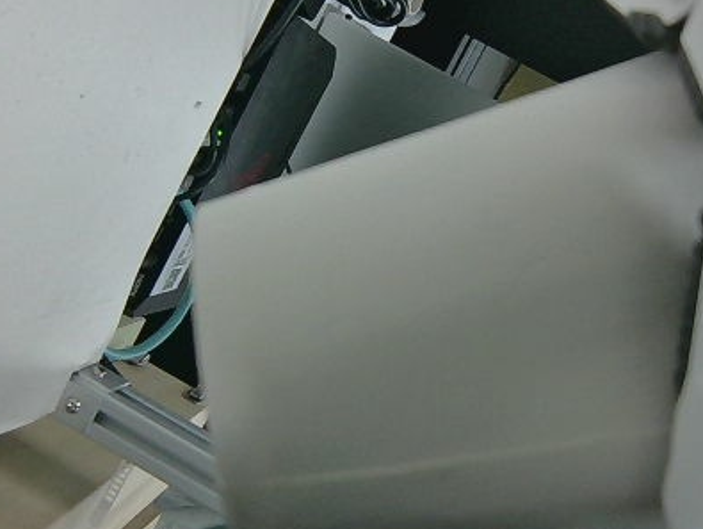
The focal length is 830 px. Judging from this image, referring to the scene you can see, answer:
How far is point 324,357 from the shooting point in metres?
0.098

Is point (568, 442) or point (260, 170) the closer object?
point (568, 442)

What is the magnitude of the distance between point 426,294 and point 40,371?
429 mm

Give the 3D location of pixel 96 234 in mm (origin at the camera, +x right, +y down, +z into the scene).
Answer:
(-134, -16, 456)

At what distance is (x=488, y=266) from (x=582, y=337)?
0.014 metres

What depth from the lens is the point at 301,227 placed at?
0.108 meters

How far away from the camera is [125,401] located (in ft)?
1.722

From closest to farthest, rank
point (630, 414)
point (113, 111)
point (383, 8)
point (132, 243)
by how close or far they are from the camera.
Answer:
point (630, 414)
point (113, 111)
point (132, 243)
point (383, 8)

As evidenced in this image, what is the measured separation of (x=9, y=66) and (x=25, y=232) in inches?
3.80

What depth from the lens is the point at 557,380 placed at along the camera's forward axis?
9.1cm

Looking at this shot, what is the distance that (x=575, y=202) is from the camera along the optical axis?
0.315 ft

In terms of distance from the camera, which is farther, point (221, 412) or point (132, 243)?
point (132, 243)

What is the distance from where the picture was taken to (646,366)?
90 millimetres

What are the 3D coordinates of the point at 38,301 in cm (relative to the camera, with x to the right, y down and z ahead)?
(-15.7, 1.9, 43.7)

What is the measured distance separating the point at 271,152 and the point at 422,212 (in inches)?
25.42

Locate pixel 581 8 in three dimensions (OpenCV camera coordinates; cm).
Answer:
(19.4, -21.7, 68.0)

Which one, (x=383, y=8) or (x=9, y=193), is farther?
(x=383, y=8)

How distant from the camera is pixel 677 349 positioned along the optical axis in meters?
0.090

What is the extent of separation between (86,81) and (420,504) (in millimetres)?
316

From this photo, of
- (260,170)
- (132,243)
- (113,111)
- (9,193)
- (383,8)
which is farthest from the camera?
(260,170)

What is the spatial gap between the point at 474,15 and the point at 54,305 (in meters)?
0.444

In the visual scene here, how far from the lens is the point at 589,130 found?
10.1 centimetres

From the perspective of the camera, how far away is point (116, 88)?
1.282 feet
